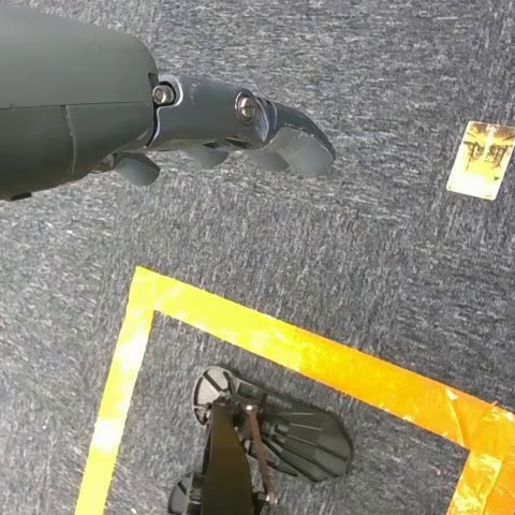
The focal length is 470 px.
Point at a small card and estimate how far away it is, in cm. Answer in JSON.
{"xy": [484, 160], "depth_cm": 50.8}
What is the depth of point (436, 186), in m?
0.528
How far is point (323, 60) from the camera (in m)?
0.587
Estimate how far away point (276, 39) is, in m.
0.615
